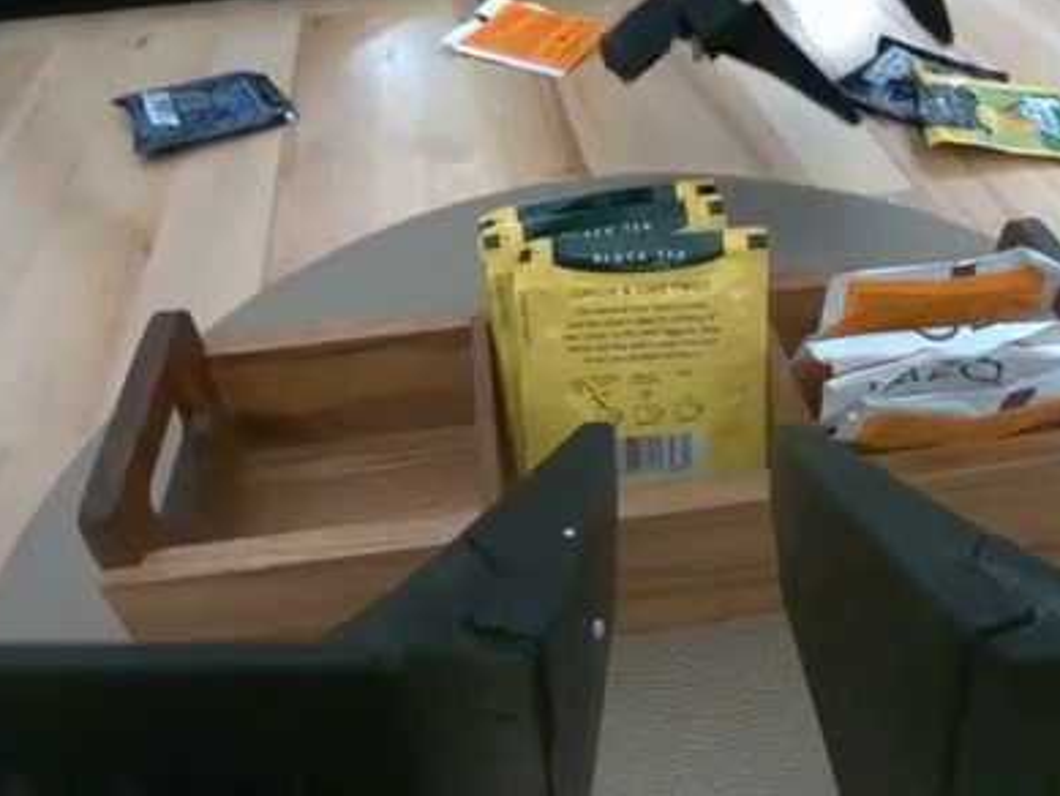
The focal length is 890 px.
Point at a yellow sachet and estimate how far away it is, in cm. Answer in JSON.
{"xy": [641, 306], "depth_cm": 22.7}
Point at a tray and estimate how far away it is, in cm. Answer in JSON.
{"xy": [303, 453], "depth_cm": 26.3}
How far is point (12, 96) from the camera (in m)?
0.464
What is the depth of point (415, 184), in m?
0.393
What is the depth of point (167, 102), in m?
0.436
